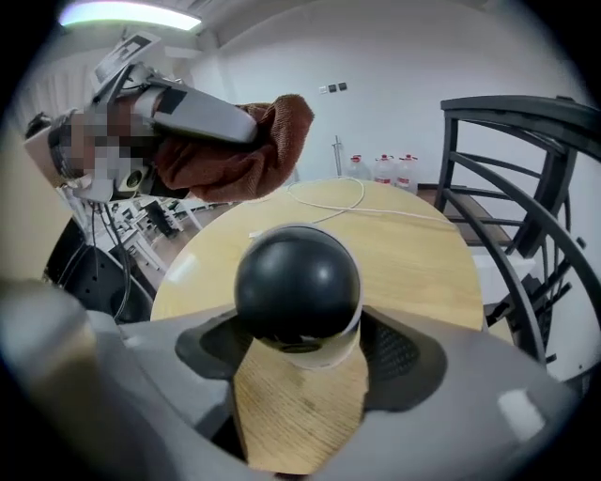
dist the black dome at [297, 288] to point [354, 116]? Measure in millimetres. 2007
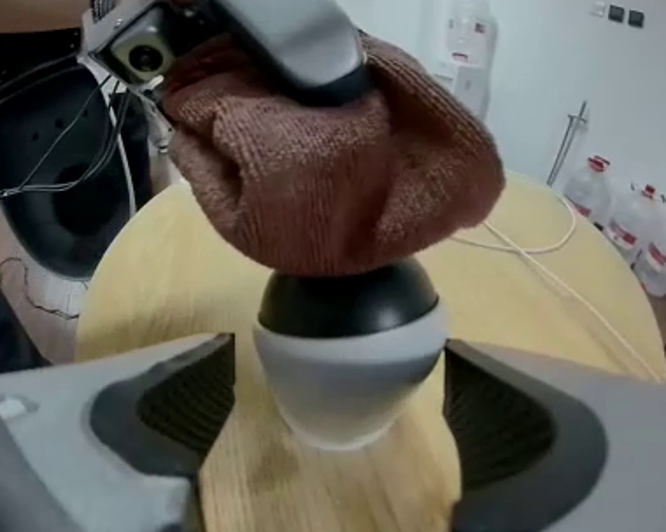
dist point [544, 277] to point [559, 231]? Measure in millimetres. 102
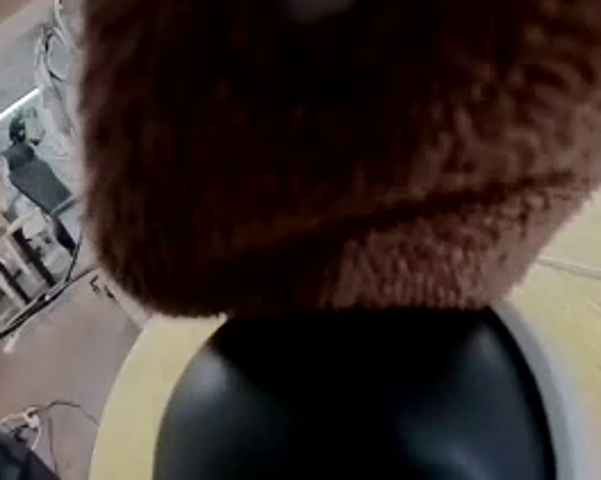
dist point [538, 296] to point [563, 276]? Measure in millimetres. 28
